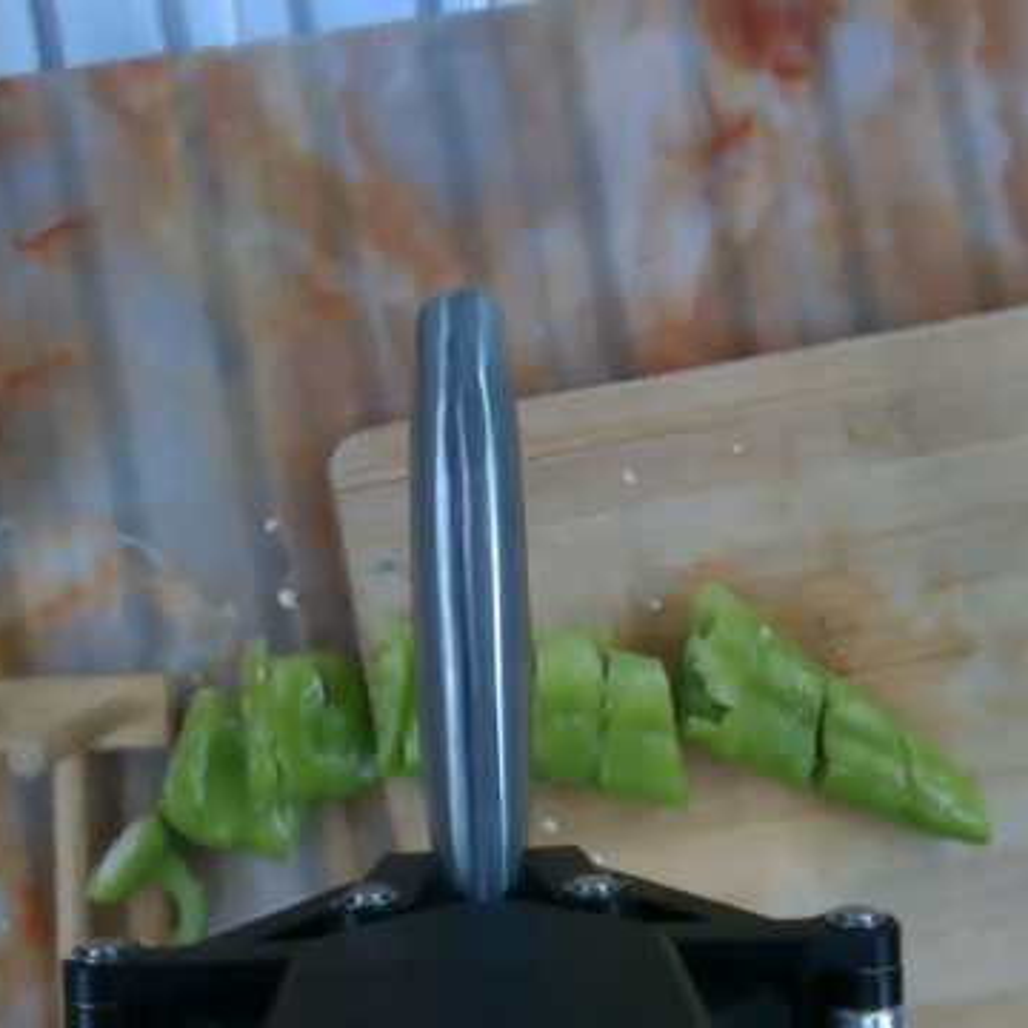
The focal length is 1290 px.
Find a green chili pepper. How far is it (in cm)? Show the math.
Pixel: (301, 689)
Edges: (304, 657), (314, 797)
Size in pixels = sqrt((314 - 304)^2 + (797 - 657)^2) = 140 px
Actual size: about 4.1 cm
Depth = focal length * actual size / size in pixels = 1290 * 4.1 / 140 = 37.8 cm
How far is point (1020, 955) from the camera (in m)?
0.392
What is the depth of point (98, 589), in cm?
40.4
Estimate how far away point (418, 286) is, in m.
0.411
